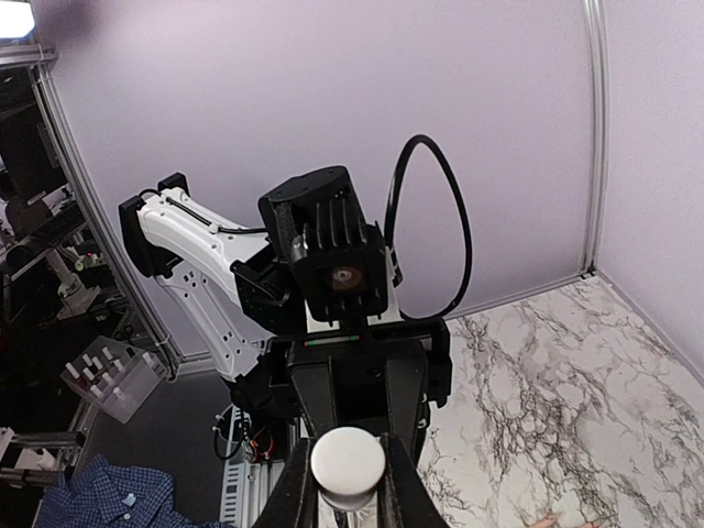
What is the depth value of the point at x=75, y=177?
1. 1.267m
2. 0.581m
2.

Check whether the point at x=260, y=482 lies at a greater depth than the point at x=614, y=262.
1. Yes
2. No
2.

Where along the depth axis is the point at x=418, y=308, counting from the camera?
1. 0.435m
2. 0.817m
2.

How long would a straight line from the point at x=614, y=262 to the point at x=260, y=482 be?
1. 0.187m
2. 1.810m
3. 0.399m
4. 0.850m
4.

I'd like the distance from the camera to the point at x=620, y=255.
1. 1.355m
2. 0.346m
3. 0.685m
3.

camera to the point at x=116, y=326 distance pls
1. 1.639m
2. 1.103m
2.

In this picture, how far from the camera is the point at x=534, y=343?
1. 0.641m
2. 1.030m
1.

